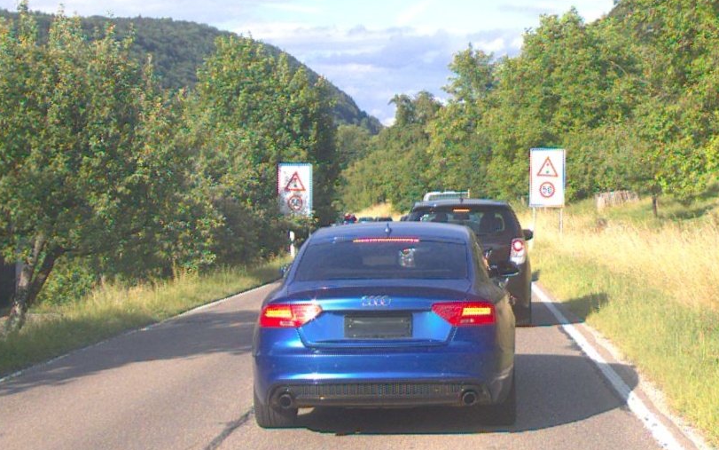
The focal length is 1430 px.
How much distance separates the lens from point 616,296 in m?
21.1

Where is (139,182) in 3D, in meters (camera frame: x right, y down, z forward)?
(-4.54, -0.85, 30.52)

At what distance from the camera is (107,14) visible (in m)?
30.1

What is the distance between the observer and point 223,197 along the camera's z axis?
48040mm

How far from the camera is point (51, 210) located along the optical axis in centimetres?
3047

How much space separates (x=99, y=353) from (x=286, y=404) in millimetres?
7743

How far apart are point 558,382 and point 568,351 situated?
2.63 m

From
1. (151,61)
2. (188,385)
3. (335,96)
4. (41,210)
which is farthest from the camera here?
(335,96)

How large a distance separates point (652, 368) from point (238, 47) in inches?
1936

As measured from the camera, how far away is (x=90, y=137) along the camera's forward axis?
30.1m

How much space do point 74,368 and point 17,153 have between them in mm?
15848

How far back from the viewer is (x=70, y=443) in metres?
9.88

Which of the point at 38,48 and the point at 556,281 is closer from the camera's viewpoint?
the point at 556,281

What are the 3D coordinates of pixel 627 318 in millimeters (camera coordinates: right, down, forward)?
(3339, 1111, 17689)

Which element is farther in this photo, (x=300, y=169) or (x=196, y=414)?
(x=300, y=169)

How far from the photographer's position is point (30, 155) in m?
30.2

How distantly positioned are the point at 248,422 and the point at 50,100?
19884 millimetres

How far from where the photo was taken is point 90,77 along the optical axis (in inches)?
1160

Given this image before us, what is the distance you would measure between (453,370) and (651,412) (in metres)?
2.34

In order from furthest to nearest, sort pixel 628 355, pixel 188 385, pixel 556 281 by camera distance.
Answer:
pixel 556 281 > pixel 628 355 > pixel 188 385

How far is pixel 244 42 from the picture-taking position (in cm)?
6241

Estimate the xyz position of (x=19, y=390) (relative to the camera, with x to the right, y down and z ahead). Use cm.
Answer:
(-305, 143, 1341)
